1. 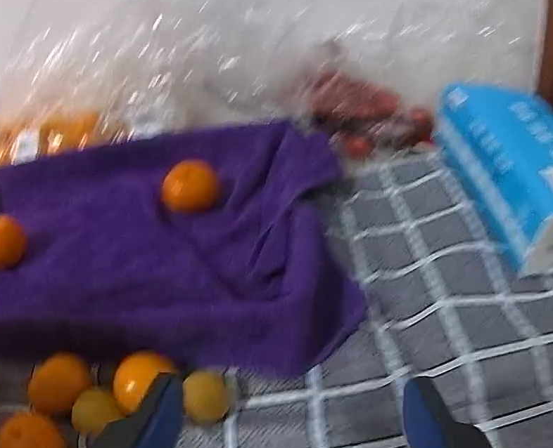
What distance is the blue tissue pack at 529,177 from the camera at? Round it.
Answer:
23 cm
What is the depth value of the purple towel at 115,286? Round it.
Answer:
28 cm
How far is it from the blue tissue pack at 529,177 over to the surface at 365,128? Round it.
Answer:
17 cm
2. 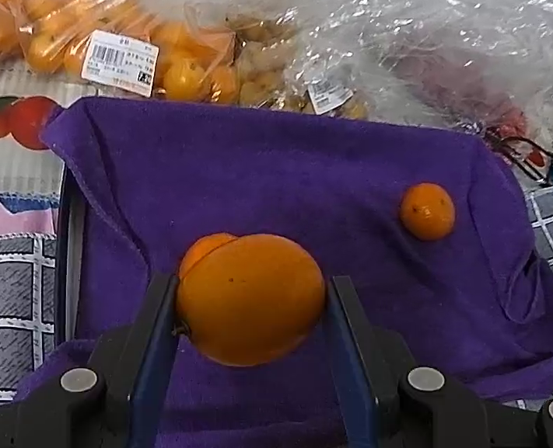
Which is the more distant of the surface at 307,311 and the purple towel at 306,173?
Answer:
the purple towel at 306,173
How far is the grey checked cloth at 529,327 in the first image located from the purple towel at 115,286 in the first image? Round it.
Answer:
26 cm
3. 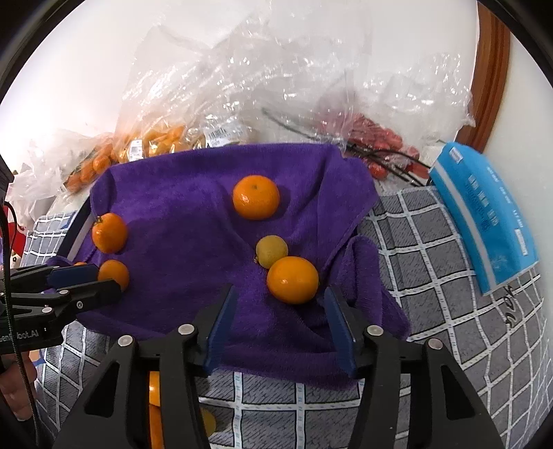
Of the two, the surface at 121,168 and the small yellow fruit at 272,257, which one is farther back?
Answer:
the surface at 121,168
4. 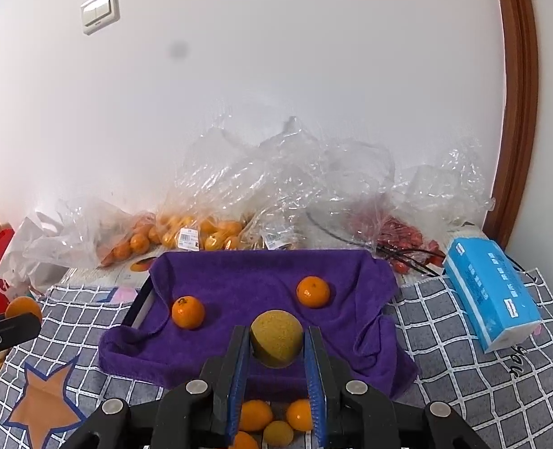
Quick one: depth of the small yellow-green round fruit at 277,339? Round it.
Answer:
11 cm
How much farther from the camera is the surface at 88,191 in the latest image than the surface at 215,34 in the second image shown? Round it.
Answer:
22 cm
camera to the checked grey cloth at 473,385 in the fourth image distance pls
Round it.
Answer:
21 cm
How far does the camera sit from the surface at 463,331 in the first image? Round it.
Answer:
21 cm
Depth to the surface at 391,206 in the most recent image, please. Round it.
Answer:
46 cm
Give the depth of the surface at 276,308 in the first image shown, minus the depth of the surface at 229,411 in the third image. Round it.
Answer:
10 cm
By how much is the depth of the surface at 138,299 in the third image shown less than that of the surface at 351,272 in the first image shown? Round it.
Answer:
12 cm
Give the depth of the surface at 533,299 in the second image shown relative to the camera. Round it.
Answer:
31 cm
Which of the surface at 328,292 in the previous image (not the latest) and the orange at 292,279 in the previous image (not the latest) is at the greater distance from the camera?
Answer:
the orange at 292,279 in the previous image (not the latest)
